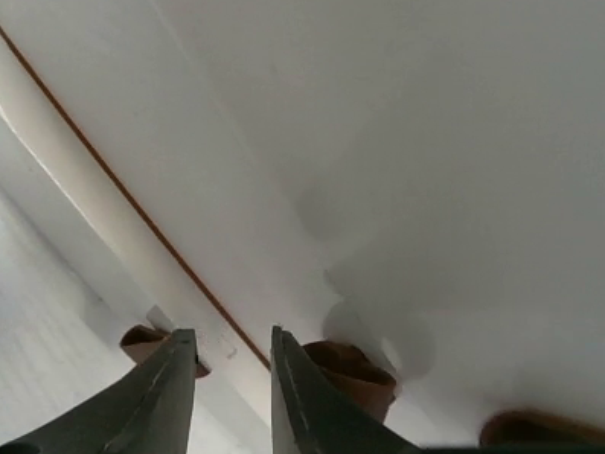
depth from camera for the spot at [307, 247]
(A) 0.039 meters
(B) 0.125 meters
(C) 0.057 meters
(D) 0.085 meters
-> (B) 0.125 meters
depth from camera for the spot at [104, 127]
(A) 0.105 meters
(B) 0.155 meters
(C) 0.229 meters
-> (B) 0.155 meters
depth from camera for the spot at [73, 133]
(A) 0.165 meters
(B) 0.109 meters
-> (A) 0.165 meters
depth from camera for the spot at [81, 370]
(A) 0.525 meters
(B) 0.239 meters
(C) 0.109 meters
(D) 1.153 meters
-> (B) 0.239 meters
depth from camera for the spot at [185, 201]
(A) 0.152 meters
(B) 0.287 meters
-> (A) 0.152 meters
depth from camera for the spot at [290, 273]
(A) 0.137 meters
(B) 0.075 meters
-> (A) 0.137 meters
